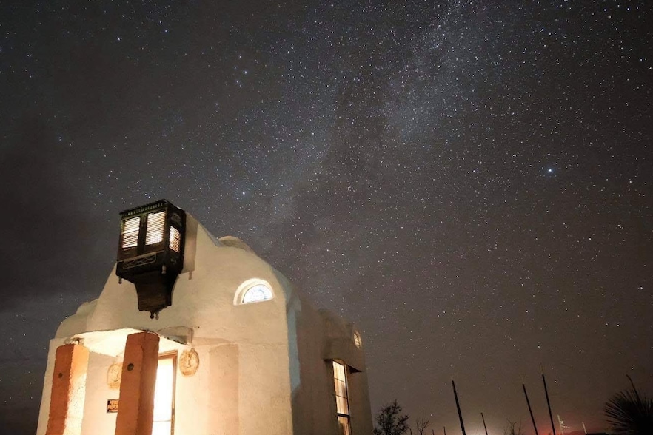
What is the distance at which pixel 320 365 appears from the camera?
14116 millimetres

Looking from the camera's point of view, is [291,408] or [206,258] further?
[206,258]

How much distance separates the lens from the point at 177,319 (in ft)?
43.8

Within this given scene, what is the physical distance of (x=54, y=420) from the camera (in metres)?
12.0

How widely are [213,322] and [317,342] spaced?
3.39m

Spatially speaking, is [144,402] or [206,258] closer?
[144,402]

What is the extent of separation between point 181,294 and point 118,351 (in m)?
2.65

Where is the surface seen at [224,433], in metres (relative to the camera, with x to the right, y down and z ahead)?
(-2.74, 5.86, 11.59)

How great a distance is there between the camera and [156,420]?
12353 millimetres

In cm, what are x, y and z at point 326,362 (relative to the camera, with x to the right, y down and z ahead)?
(-2, 482, 1466)

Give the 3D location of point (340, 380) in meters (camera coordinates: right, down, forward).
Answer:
(0.44, 5.79, 15.66)

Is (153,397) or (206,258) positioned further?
(206,258)

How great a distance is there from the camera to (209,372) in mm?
12368

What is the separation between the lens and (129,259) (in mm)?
13804

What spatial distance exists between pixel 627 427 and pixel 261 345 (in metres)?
10.2

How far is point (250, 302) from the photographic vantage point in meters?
12.9

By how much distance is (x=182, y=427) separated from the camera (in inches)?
471

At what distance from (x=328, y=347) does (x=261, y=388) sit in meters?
3.46

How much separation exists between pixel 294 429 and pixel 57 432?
6976 millimetres

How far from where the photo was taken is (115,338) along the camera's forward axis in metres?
12.6

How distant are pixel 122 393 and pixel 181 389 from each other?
6.02 ft
